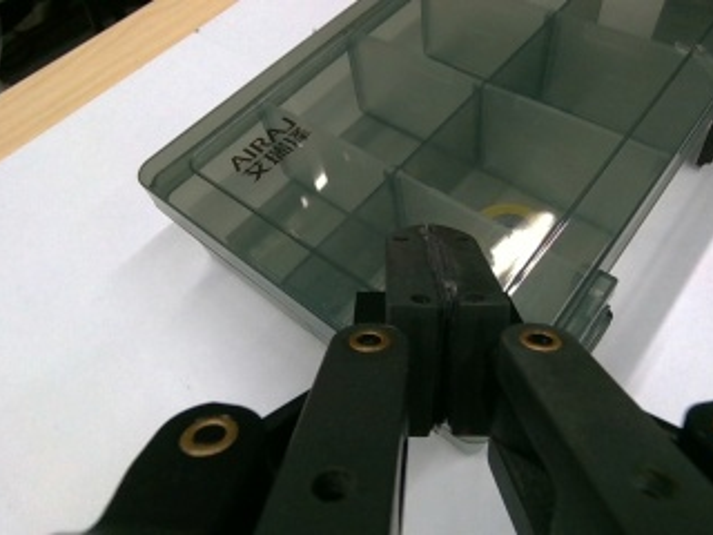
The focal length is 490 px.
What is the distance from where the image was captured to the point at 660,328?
0.148 metres

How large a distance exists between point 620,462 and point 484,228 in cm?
8.0

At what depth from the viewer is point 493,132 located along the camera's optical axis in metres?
0.175

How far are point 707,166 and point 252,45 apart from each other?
23.0 centimetres

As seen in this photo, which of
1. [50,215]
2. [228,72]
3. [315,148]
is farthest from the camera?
[228,72]

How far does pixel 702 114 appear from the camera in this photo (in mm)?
139

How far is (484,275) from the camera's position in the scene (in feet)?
0.298

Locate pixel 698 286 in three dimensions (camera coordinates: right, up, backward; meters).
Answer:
(0.115, -0.006, -0.153)

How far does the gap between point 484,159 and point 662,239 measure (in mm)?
72

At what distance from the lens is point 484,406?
0.275 feet

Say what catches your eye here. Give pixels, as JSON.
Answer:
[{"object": "yellow ring", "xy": [509, 212]}]

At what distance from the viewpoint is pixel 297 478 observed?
51mm

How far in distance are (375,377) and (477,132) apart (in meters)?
0.136

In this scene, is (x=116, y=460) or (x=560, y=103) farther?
(x=560, y=103)

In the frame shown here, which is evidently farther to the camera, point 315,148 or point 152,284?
point 152,284

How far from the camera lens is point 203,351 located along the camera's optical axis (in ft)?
0.574

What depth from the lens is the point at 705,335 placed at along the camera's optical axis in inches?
5.67

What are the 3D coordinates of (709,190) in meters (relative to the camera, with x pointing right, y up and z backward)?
(0.133, 0.029, -0.171)
